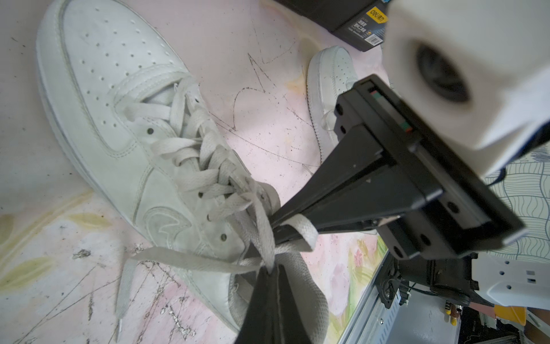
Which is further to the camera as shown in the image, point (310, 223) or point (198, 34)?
point (198, 34)

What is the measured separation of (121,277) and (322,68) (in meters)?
0.334

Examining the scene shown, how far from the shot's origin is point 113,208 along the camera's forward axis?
16.0 centimetres

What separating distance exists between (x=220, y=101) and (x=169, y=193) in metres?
0.136

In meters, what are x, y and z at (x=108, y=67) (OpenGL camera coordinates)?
(-0.105, 0.061, -0.125)

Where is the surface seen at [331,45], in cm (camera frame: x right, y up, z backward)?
(11.7, 22.1, -37.4)

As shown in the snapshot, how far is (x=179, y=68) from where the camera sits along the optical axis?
146 mm

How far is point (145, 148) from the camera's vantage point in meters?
0.123

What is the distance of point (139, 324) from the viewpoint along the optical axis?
0.542ft

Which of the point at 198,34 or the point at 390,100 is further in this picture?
the point at 198,34

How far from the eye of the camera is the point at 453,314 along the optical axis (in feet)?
2.118

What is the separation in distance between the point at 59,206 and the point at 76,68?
94mm

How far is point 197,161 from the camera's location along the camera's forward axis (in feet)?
0.400

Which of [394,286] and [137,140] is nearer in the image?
[137,140]

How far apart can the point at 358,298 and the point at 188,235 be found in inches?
14.94

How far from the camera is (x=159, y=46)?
143 mm

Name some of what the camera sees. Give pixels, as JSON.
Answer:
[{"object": "lace", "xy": [265, 226]}]

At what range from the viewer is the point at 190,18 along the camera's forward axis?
0.691 ft
